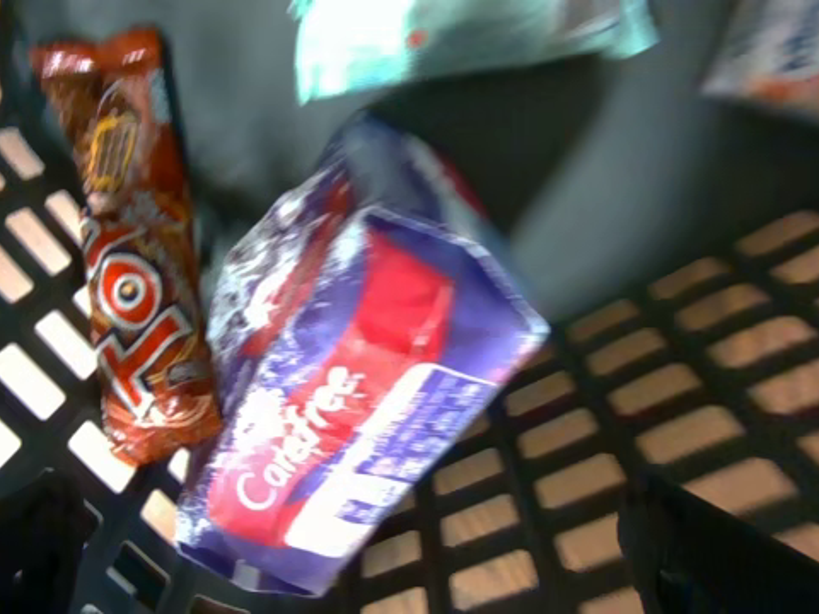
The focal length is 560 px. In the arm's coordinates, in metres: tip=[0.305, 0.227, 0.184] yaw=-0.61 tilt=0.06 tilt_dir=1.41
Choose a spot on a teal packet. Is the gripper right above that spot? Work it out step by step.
Teal packet: at (374, 43)
Going straight down, the gripper lands at: (351, 380)
Error right in the picture ≈ 0.004 m
Error up in the picture ≈ 0.077 m
Picture right, in the arm's axes = (cos(yaw), sin(yaw)) = (cos(-0.61), sin(-0.61)) = (0.820, -0.573)
Picture up, in the arm's axes = (-sin(yaw), cos(yaw)) = (0.573, 0.820)
Move = error right · picture right + error up · picture up = 0.004 · (0.820, -0.573) + 0.077 · (0.573, 0.820) = (0.047, 0.061) m
Goal = tip + move = (0.305, 0.227) + (0.047, 0.061) = (0.352, 0.288) m
Length of the move = √(0.047² + 0.061²) = 0.077 m
Lined up (within 0.02 m)? 0.077 ≥ 0.02, so no
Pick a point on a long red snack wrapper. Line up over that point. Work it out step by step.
Long red snack wrapper: at (101, 79)
Going straight down, the gripper lands at: (351, 380)
Error right in the picture ≈ -0.101 m
Error up in the picture ≈ 0.066 m
Picture right, in the arm's axes = (cos(yaw), sin(yaw)) = (cos(-0.61), sin(-0.61)) = (0.820, -0.573)
Picture up, in the arm's axes = (-sin(yaw), cos(yaw)) = (0.573, 0.820)
Move = error right · picture right + error up · picture up = -0.101 · (0.820, -0.573) + 0.066 · (0.573, 0.820) = (-0.045, 0.112) m
Goal = tip + move = (0.305, 0.227) + (-0.045, 0.112) = (0.260, 0.339) m
Length of the move = √((-0.045)² + 0.112²) = 0.121 m
Lined up already (within 0.02 m)? 0.121 ≥ 0.02, so no
